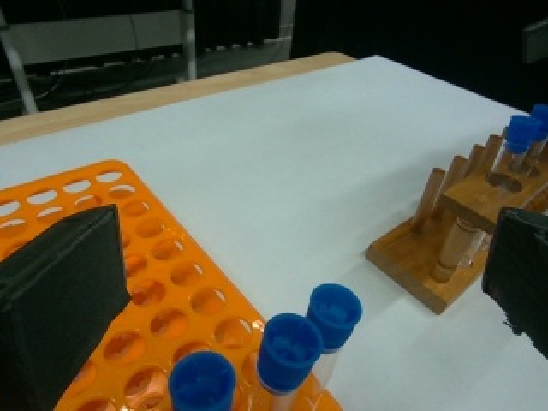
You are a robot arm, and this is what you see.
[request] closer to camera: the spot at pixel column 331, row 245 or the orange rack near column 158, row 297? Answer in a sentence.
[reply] In the comparison between the spot at pixel column 331, row 245 and the orange rack near column 158, row 297, the closer to the camera is the orange rack near column 158, row 297.
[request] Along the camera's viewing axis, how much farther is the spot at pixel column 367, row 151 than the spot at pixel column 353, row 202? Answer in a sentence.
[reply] The distance from the camera to the spot at pixel column 367, row 151 exceeds that to the spot at pixel column 353, row 202 by 2.9 inches.
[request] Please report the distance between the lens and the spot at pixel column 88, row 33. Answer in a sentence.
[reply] From where the picture was taken, the spot at pixel column 88, row 33 is about 61.4 inches away.
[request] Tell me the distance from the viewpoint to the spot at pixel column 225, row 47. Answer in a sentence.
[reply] Relative to the camera, the spot at pixel column 225, row 47 sits at a depth of 98.7 inches.
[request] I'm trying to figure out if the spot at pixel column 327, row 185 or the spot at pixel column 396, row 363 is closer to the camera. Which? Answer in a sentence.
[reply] Of the spot at pixel column 327, row 185 and the spot at pixel column 396, row 363, the lower depth value goes to the spot at pixel column 396, row 363.
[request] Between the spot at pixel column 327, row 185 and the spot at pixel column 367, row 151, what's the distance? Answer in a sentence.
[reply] Measured in 3D, the distance from the spot at pixel column 327, row 185 to the spot at pixel column 367, row 151 is 3.5 inches.
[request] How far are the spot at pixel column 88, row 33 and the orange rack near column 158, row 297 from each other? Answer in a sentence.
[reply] Measured in 3D, the distance from the spot at pixel column 88, row 33 to the orange rack near column 158, row 297 is 68.0 inches.
